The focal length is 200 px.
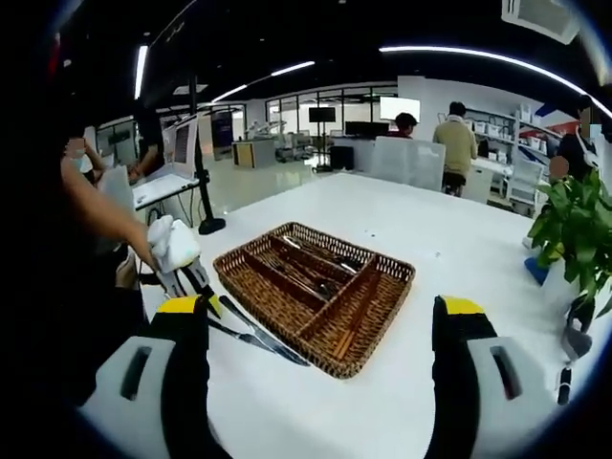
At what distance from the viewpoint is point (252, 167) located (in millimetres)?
5014

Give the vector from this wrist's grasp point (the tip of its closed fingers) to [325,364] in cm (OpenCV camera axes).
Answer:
(0.1, 14.9, 9.0)

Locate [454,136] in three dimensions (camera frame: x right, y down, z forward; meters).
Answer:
(1.511, -0.845, 1.725)

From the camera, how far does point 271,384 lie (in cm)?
20.4

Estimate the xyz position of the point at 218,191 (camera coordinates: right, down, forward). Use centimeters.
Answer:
(-188.6, -41.9, 357.2)

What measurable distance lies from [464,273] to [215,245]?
0.68 metres

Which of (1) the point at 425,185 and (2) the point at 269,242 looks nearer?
(2) the point at 269,242

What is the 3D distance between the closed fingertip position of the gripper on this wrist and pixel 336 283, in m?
0.28

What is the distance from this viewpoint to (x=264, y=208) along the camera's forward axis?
0.78 metres

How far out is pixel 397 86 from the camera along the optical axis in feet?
15.44

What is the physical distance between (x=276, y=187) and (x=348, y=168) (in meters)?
1.99

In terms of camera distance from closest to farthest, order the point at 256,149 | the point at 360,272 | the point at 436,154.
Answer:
the point at 360,272, the point at 436,154, the point at 256,149

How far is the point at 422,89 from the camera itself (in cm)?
419.4

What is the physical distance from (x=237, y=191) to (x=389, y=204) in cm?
324.9

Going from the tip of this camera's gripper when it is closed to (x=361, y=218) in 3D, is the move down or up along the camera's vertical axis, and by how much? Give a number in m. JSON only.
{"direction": "up", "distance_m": 0.038}

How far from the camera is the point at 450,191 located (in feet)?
6.60

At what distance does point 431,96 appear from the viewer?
4099mm

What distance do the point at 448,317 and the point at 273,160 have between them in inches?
215.85

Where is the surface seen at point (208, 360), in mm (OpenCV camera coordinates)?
(-173, 236, 227)

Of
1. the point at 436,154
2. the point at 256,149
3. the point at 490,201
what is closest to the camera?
the point at 436,154

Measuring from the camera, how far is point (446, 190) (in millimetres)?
2036

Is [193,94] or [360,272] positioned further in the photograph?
[193,94]

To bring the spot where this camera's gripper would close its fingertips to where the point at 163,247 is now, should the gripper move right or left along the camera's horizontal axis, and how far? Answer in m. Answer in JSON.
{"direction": "left", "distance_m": 0.213}

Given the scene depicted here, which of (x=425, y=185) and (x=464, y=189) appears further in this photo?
(x=464, y=189)

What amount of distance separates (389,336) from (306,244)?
320mm

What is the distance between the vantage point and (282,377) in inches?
8.59

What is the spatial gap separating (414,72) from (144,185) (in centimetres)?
602.2
